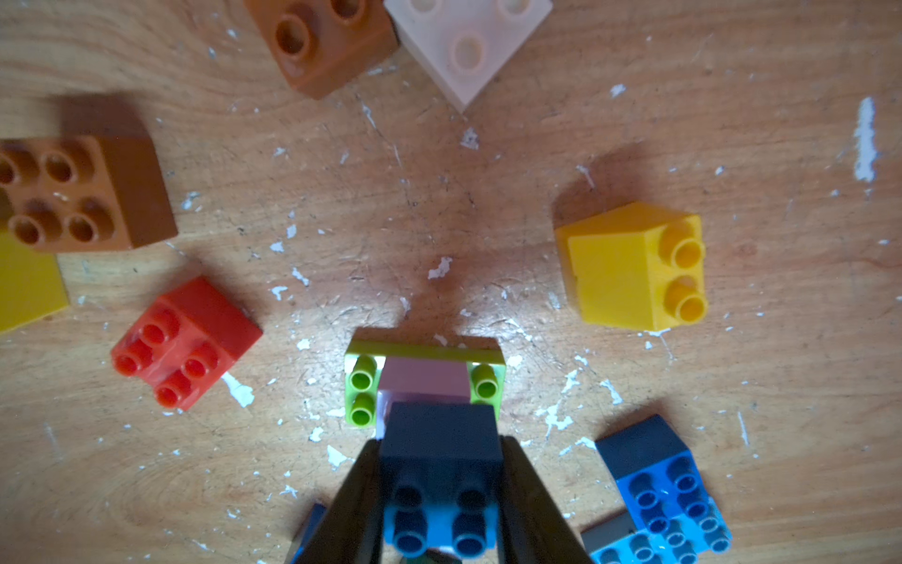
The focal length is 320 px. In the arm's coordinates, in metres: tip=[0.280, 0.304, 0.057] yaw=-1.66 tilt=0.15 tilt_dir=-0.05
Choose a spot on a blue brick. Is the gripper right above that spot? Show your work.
Blue brick: at (441, 517)
Where the gripper would land: (443, 455)
Error right in the picture ≈ 0.000 m
Error up in the picture ≈ 0.002 m
Picture right, in the arm's axes = (cos(yaw), sin(yaw)) = (cos(-1.66), sin(-1.66)) = (-0.089, -0.996)
Picture up, in the arm's axes = (-sin(yaw), cos(yaw)) = (0.996, -0.089)
Move = error right × picture right + error up × picture up = 0.000 × (-0.089, -0.996) + 0.002 × (0.996, -0.089) = (0.002, 0.000) m
Goal = tip + move = (0.280, 0.304) + (0.002, 0.000) = (0.282, 0.304) m
Distance to move = √(0.002² + 0.000²) = 0.002 m
Lined up (within 0.02 m)? 0.002 < 0.02, so yes
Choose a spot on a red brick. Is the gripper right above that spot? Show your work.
Red brick: at (185, 342)
Where the gripper would land: (443, 455)
Error right in the picture ≈ -0.089 m
Error up in the picture ≈ 0.022 m
Picture right, in the arm's axes = (cos(yaw), sin(yaw)) = (cos(-1.66), sin(-1.66)) = (-0.089, -0.996)
Picture up, in the arm's axes = (-sin(yaw), cos(yaw)) = (0.996, -0.089)
Move = error right × picture right + error up × picture up = -0.089 × (-0.089, -0.996) + 0.022 × (0.996, -0.089) = (0.030, 0.087) m
Goal = tip + move = (0.280, 0.304) + (0.030, 0.087) = (0.310, 0.391) m
Distance to move = √(0.030² + 0.087²) = 0.092 m
Lined up (within 0.02 m)? 0.092 ≥ 0.02, so no
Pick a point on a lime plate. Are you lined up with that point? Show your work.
Lime plate: at (361, 391)
Where the gripper would land: (443, 455)
Error right in the picture ≈ -0.033 m
Error up in the picture ≈ -0.003 m
Picture right, in the arm's axes = (cos(yaw), sin(yaw)) = (cos(-1.66), sin(-1.66)) = (-0.089, -0.996)
Picture up, in the arm's axes = (-sin(yaw), cos(yaw)) = (0.996, -0.089)
Move = error right × picture right + error up × picture up = -0.033 × (-0.089, -0.996) + (-0.003) × (0.996, -0.089) = (0.000, 0.033) m
Goal = tip + move = (0.280, 0.304) + (0.000, 0.033) = (0.280, 0.337) m
Distance to move = √(0.000² + 0.033²) = 0.033 m
Lined up (within 0.02 m)? 0.033 ≥ 0.02, so no
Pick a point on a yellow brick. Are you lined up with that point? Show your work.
Yellow brick: at (634, 268)
Where the gripper would land: (443, 455)
Error right in the picture ≈ 0.058 m
Error up in the picture ≈ 0.050 m
Picture right, in the arm's axes = (cos(yaw), sin(yaw)) = (cos(-1.66), sin(-1.66)) = (-0.089, -0.996)
Picture up, in the arm's axes = (-sin(yaw), cos(yaw)) = (0.996, -0.089)
Move = error right × picture right + error up × picture up = 0.058 × (-0.089, -0.996) + 0.050 × (0.996, -0.089) = (0.045, -0.062) m
Goal = tip + move = (0.280, 0.304) + (0.045, -0.062) = (0.325, 0.242) m
Distance to move = √(0.045² + (-0.062)²) = 0.077 m
Lined up (within 0.02 m)? 0.077 ≥ 0.02, so no
